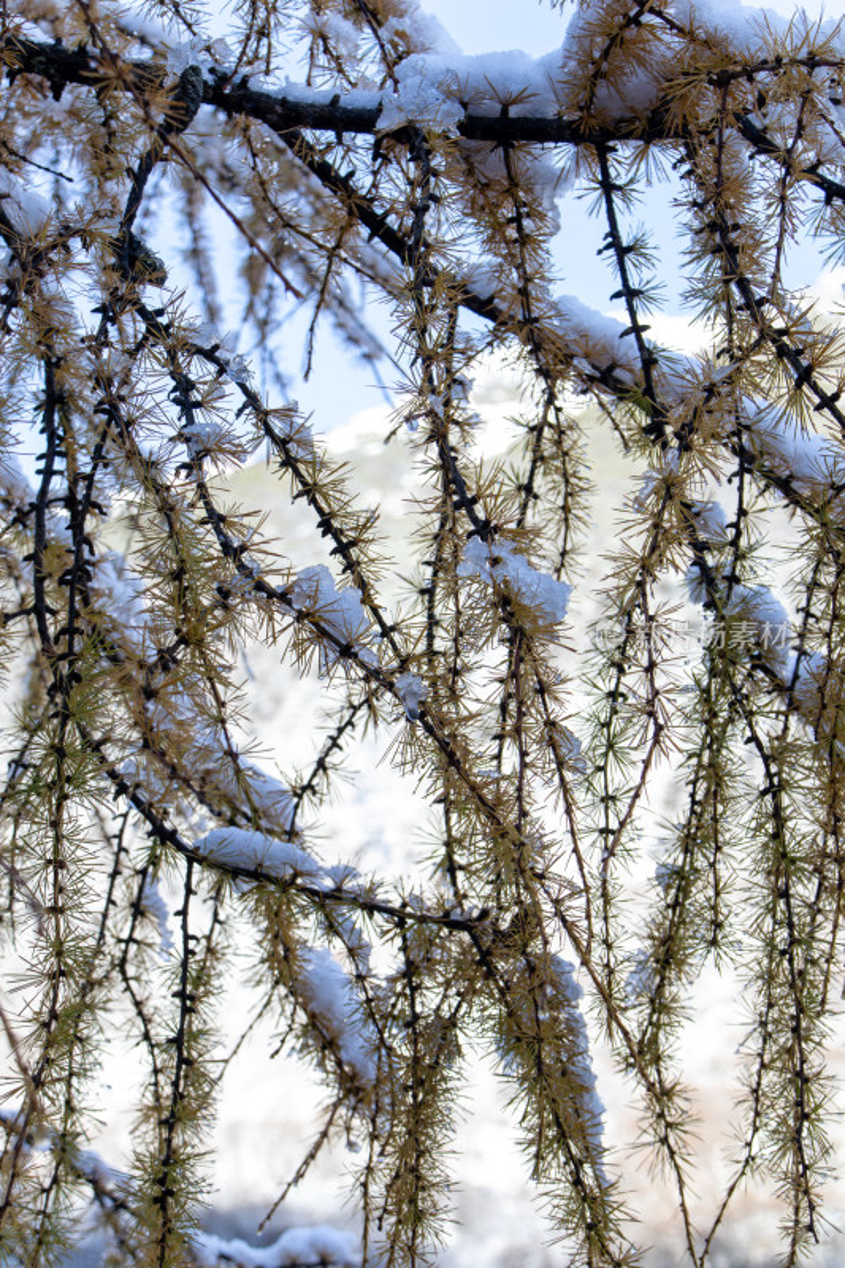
(1) Find the distance between the snow clump on branch at (x=516, y=577) and the camera.
Solution: about 0.757 m
(2) distance the snow accumulation at (x=581, y=1057) and the snow clump on branch at (x=516, y=577)
Solution: about 0.363 m
(3) Which is the far one, pixel (x=200, y=650) or pixel (x=745, y=690)?
Solution: pixel (x=745, y=690)
